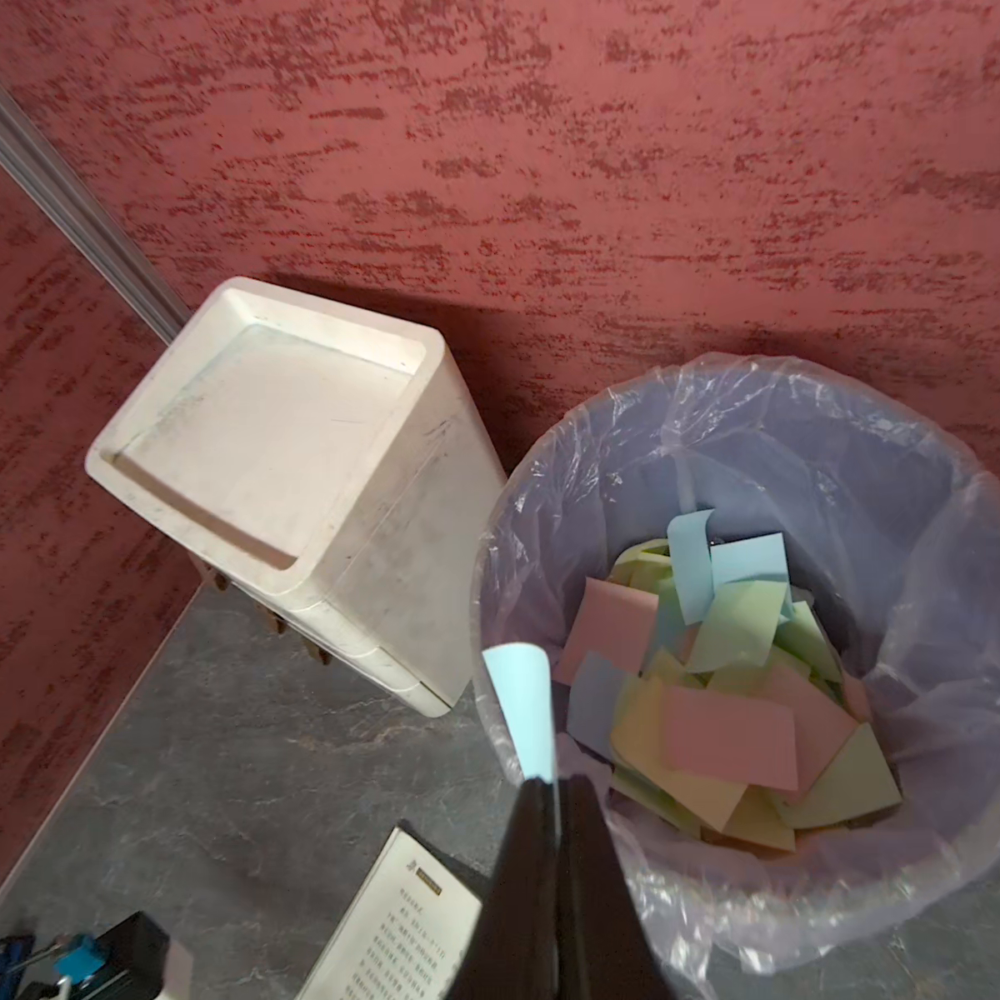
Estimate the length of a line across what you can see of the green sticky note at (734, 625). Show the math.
Actual size ≈ 4.6 cm
Endpoints: (705, 617), (774, 638)
Apparent size = √((774 - 705)² + (638 - 617)²) = 72 px
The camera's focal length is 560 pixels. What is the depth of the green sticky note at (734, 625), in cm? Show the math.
Distance from the camera = focal length · actual size / apparent size = 560 · 4.6 / 72 = 35.8 cm
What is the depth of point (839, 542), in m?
0.356
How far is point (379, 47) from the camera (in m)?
0.344
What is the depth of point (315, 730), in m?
0.557
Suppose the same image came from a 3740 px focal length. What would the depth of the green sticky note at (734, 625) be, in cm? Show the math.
Distance from the camera = focal length · actual size / apparent size = 3740 · 4.6 / 72 = 238.9 cm
